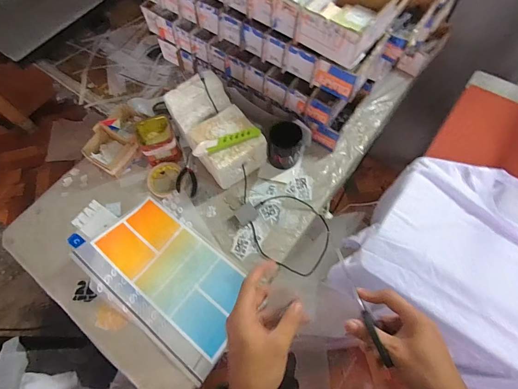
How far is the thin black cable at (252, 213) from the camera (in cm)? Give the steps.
Edge pixels: (243, 204), (322, 260)
Physical size ≈ 22.4 cm
Size in the image = sqrt((322 - 243)^2 + (260 - 204)^2) = 97 px
Focal length ≈ 300 px
Depth = focal length * physical size / size in the image = 300 * 22.4 / 97 = 69.3 cm
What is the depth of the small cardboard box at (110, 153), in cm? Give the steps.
Edge pixels: (92, 129), (137, 154)
Physical size ≈ 13.4 cm
Size in the image = sqrt((137 - 92)^2 + (154 - 129)^2) = 51 px
Depth = focal length * physical size / size in the image = 300 * 13.4 / 51 = 78.8 cm
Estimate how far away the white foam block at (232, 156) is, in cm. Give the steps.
Edge pixels: (208, 118), (250, 173)
Physical size ≈ 17.2 cm
Size in the image = sqrt((250 - 208)^2 + (173 - 118)^2) = 69 px
Depth = focal length * physical size / size in the image = 300 * 17.2 / 69 = 74.8 cm
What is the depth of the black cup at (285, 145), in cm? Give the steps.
Edge pixels: (284, 120), (284, 170)
Physical size ≈ 12.2 cm
Size in the image = 170 - 120 = 50 px
Depth = focal length * physical size / size in the image = 300 * 12.2 / 50 = 73.2 cm
